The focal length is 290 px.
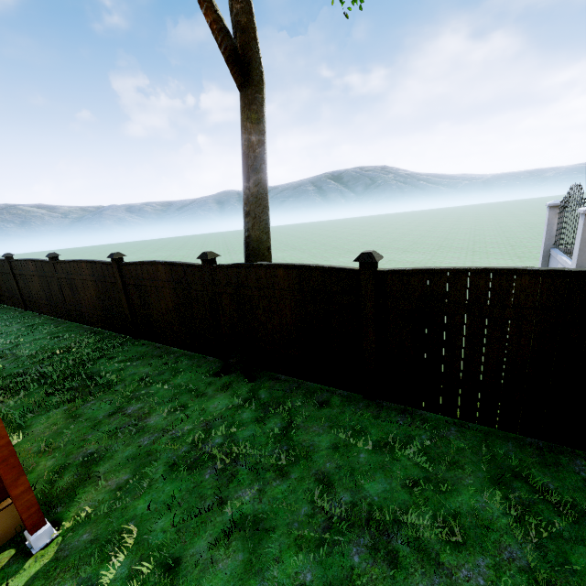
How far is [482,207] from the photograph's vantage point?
53.7m

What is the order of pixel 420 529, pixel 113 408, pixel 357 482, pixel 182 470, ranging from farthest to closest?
pixel 113 408, pixel 182 470, pixel 357 482, pixel 420 529

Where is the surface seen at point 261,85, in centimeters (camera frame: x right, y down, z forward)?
(-53, -347, 490)

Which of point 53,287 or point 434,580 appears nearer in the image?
point 434,580

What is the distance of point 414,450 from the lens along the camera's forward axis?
3.50m

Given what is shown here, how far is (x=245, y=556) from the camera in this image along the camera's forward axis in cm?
259

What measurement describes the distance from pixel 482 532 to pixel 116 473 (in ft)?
13.0

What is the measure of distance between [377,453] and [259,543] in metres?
1.60

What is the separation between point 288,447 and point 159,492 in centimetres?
153

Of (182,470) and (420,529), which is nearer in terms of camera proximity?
(420,529)

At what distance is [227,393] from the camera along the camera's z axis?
16.3 ft

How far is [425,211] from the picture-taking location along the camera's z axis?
186 feet

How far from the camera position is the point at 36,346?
775 cm

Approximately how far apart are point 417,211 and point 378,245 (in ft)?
146

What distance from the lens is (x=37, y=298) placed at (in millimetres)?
10555

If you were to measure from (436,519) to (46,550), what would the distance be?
12.2 ft

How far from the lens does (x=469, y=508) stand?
280cm

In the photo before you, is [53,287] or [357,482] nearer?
[357,482]

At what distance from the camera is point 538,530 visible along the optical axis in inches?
97.3

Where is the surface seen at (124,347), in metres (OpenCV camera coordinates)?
(-4.09, 1.33, 7.14)

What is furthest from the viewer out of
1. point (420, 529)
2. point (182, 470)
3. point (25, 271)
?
point (25, 271)

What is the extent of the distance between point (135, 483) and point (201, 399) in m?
1.62

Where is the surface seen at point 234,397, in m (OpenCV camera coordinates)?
(-0.95, 1.71, 4.77)
